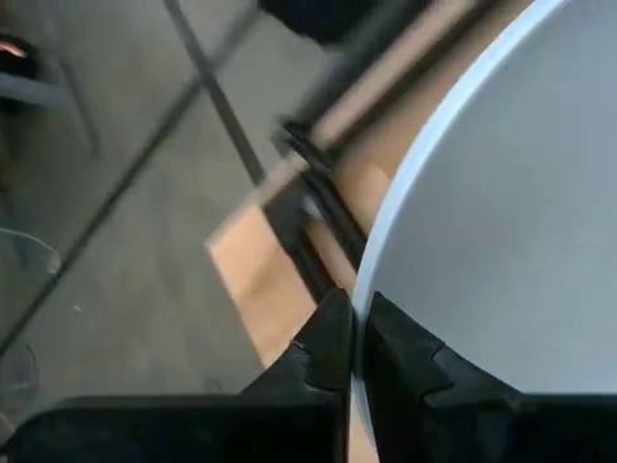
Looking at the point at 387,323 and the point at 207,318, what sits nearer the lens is the point at 387,323.
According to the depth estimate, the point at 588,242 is 0.13 m from the camera.
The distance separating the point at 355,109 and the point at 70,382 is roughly 2.83 m.
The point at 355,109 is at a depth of 0.38 m.
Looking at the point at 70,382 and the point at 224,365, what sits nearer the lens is the point at 224,365.
